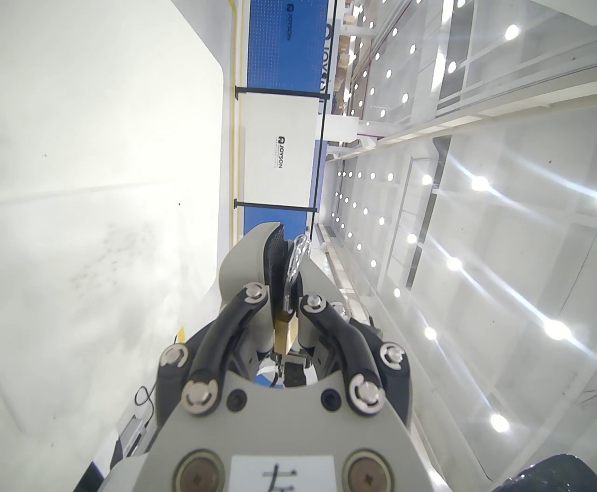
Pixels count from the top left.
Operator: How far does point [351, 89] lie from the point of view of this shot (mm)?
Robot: 11855 mm.
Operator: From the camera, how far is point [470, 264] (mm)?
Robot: 6846 mm.
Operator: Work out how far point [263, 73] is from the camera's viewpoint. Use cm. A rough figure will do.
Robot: 268 cm.
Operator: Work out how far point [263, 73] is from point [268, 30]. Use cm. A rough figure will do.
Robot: 45 cm.
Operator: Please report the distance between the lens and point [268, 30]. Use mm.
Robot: 2484 mm.
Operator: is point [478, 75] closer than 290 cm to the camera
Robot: No.
